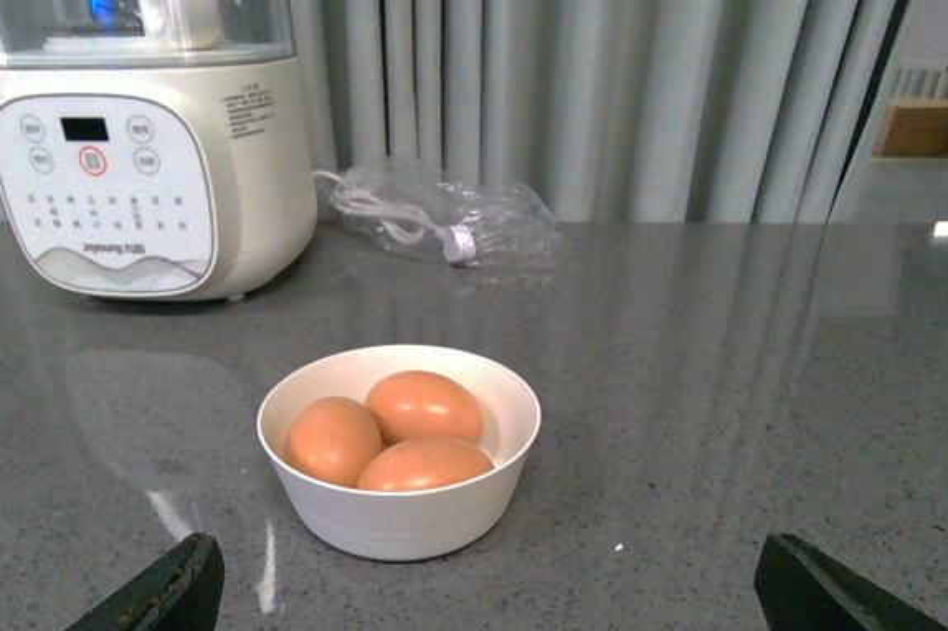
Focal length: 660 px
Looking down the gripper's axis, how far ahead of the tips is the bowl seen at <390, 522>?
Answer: 108 mm or so.
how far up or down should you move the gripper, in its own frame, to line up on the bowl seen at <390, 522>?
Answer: Move 86 mm down.
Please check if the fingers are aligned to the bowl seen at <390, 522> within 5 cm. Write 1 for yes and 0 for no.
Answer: 0
